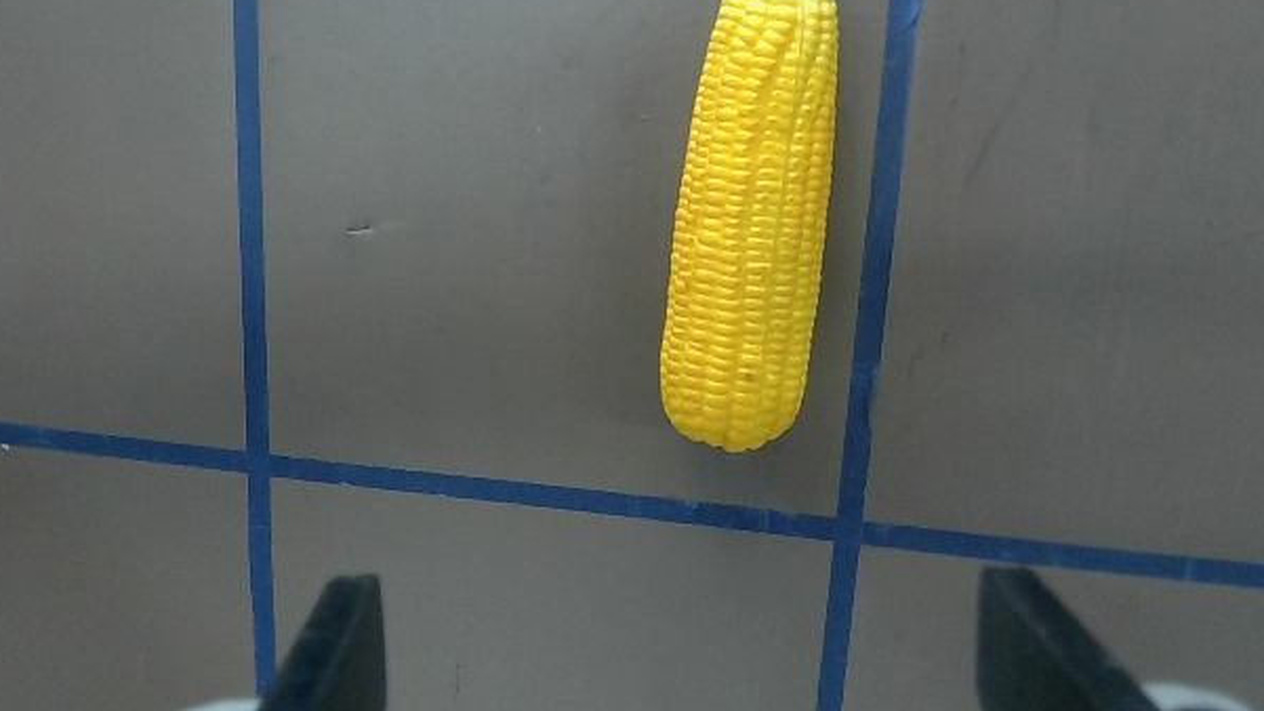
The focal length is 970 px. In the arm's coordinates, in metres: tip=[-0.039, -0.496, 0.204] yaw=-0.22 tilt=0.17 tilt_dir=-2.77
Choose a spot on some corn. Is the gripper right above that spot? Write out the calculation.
Corn: pixel (743, 295)
Going straight down, the gripper lands at: (704, 325)
Offset right in the picture ≈ 0.013 m
Offset up in the picture ≈ 0.010 m
Picture right, in the arm's axes = (cos(yaw), sin(yaw)) = (cos(-0.22), sin(-0.22)) = (0.976, -0.218)
Picture up, in the arm's axes = (-sin(yaw), cos(yaw)) = (0.218, 0.976)
Move = offset right × picture right + offset up × picture up = 0.013 × (0.976, -0.218) + 0.010 × (0.218, 0.976) = (0.015, 0.007) m
New position = tip + move = (-0.039, -0.496) + (0.015, 0.007) = (-0.024, -0.489) m
Length of the move = √(0.015² + 0.007²) = 0.017 m
Lined up (within 0.02 m)? 0.017 < 0.02, so yes
